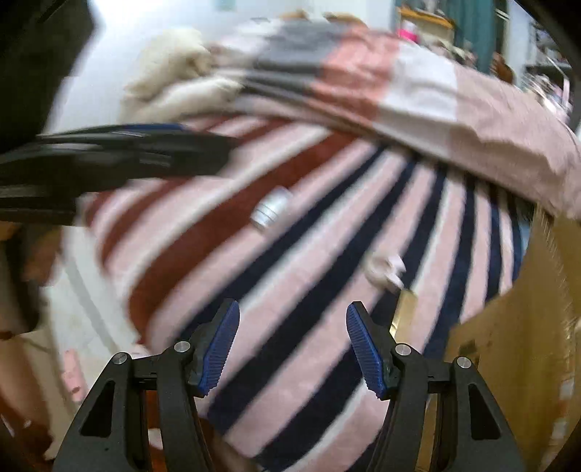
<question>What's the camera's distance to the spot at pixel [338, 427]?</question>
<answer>Roughly 141mm.</answer>
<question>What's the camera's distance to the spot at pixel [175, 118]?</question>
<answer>Roughly 511mm.</answer>
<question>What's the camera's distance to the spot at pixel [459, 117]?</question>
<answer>Roughly 279mm.</answer>
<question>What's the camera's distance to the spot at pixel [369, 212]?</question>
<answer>Roughly 286mm.</answer>
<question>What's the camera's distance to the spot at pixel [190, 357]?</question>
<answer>Roughly 69mm.</answer>
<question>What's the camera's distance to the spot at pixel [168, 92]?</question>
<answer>Roughly 460mm.</answer>
